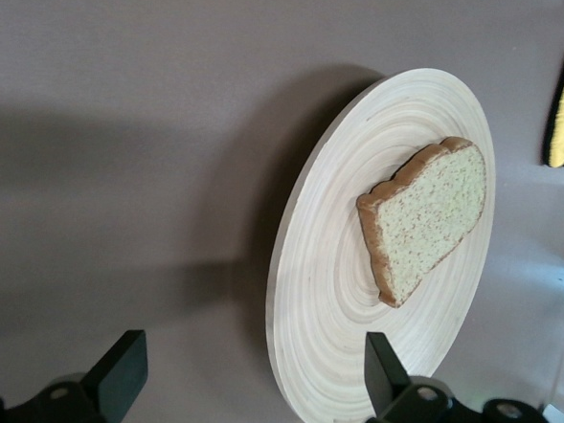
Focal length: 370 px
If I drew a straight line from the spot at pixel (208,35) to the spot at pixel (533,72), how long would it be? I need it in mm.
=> Around 508 millimeters
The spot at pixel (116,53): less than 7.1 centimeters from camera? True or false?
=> False
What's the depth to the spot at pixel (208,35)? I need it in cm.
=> Around 20.1 centimeters
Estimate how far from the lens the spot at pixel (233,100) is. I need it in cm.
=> Around 21.9 centimeters
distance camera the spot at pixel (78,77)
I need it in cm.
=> Around 16.5 centimeters
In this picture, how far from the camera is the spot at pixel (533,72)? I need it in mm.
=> Around 513 millimeters
